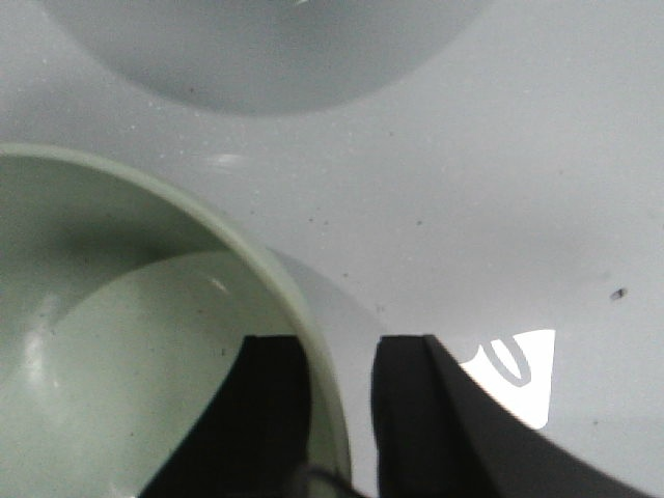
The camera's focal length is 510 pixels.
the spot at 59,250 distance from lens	15 centimetres
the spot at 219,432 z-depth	8 centimetres
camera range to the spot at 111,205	14 centimetres
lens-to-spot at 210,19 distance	15 centimetres
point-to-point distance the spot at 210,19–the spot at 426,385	12 centimetres
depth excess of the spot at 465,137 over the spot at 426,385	5 centimetres
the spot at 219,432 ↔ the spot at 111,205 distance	8 centimetres
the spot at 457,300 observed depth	15 centimetres
